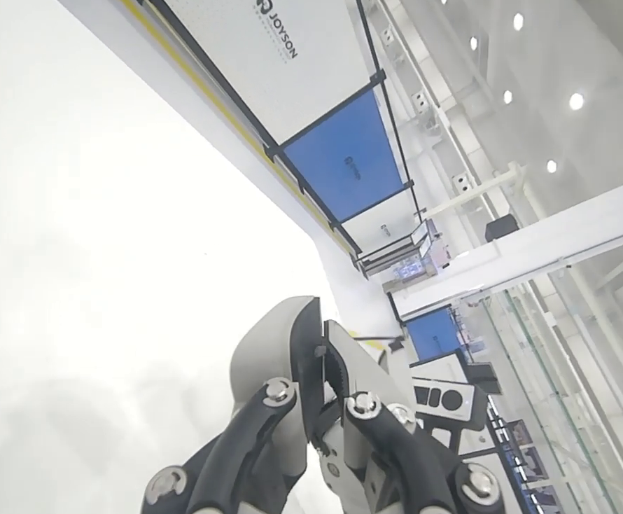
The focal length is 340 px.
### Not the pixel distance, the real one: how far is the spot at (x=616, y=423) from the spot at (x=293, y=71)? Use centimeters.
560 cm

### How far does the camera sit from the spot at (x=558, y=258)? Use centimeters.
329 cm

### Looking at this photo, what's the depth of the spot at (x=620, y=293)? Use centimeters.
390 cm

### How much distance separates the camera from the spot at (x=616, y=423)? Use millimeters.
3730 mm

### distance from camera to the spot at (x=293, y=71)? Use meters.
2.18 m

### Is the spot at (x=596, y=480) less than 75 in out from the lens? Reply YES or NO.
NO

